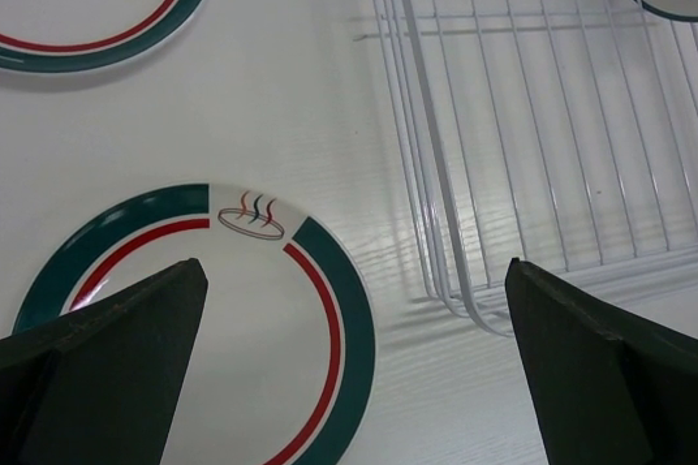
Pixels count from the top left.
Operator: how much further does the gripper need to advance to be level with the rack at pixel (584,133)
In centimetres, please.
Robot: around 22 cm
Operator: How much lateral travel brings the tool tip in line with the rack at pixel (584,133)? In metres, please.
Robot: 0.17 m to the right
